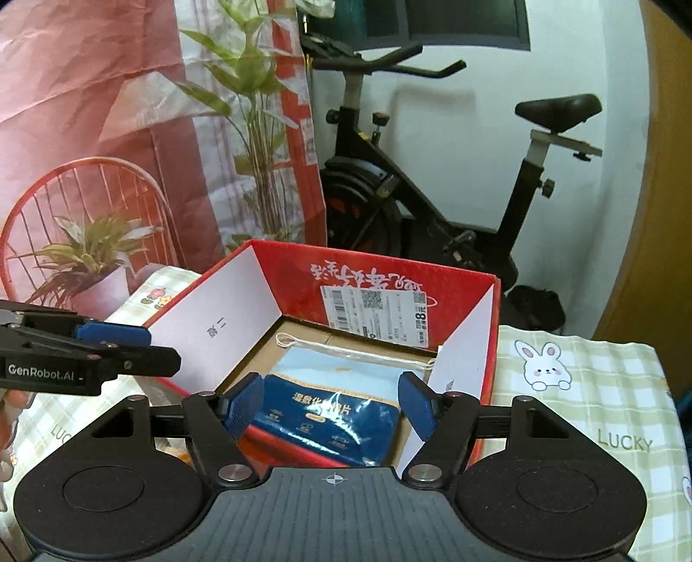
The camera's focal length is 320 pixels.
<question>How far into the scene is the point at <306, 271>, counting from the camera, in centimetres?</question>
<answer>It's 39.0 cm away.</answer>
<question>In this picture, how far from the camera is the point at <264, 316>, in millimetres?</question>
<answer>I'd estimate 425 mm.</answer>
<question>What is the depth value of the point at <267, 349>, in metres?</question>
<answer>Around 0.413 m.</answer>
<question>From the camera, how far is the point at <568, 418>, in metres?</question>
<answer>Estimated at 0.273 m.</answer>
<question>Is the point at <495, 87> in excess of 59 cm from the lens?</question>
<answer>Yes.</answer>
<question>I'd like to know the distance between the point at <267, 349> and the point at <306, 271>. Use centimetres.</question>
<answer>I get 11.5 cm.</answer>
